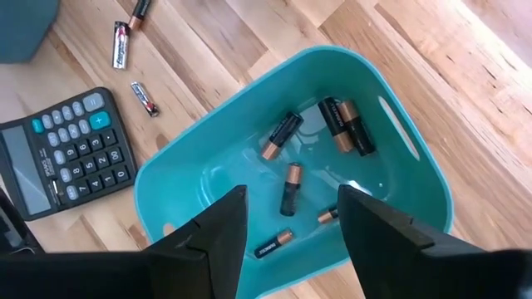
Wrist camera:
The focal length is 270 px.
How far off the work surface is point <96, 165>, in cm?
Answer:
about 2.1 cm
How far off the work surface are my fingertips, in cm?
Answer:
about 14.8 cm
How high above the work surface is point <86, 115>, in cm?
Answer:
about 1.8 cm
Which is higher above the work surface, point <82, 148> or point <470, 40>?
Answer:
point <82, 148>
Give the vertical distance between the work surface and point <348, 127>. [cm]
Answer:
about 1.6 cm
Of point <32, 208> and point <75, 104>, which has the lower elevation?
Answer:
point <75, 104>
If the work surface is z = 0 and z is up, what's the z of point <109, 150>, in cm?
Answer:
about 1.8 cm
